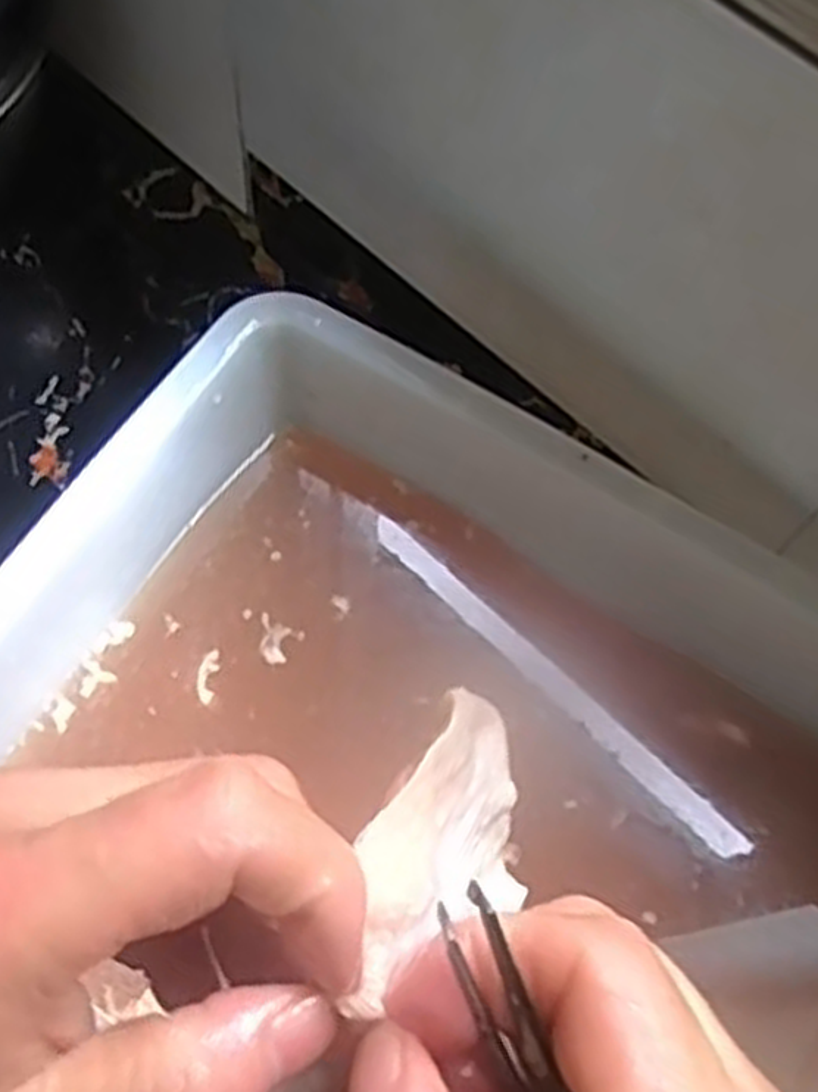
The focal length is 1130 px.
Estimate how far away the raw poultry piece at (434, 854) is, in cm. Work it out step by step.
Endpoints: (464, 688), (346, 1017)
True size ~ 6.7 cm
Apparent size = sqrt((464 - 346)**2 + (1017 - 688)**2) = 350 px
Distance = focal length * true size / apparent size = 1130 * 6.7 / 350 = 21.6 cm
